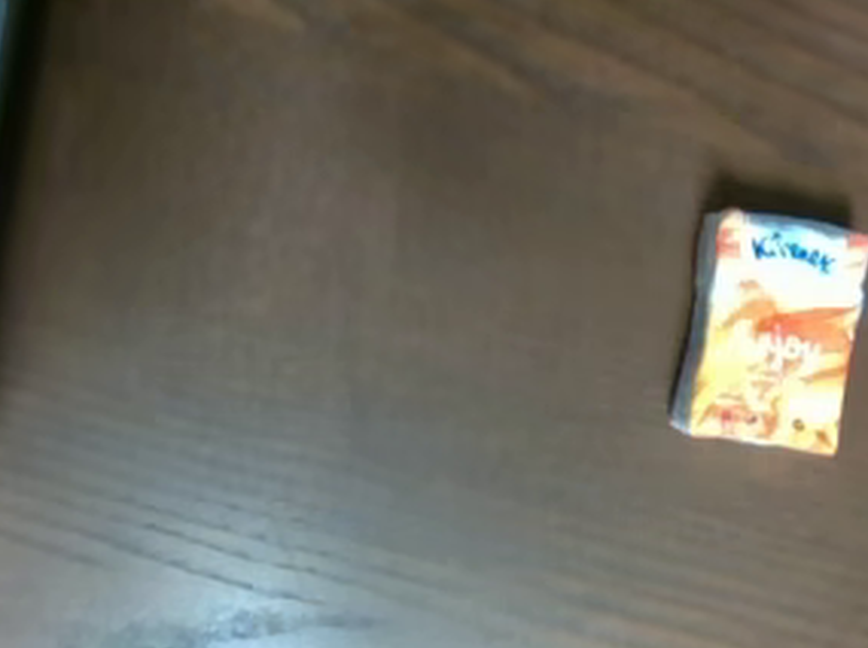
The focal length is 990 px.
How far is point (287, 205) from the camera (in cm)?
31.3
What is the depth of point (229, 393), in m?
0.32
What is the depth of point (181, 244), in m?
0.31
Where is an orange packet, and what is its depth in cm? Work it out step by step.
Location: (778, 330)
Edge pixels: (752, 443), (789, 217)
Size in pixels = √((789 − 752)² + (443 − 217)²) = 229 px
Real size ≈ 7.1 cm
Depth = focal length × real size ÷ size in pixels = 990 × 7.1 ÷ 229 = 30.7 cm
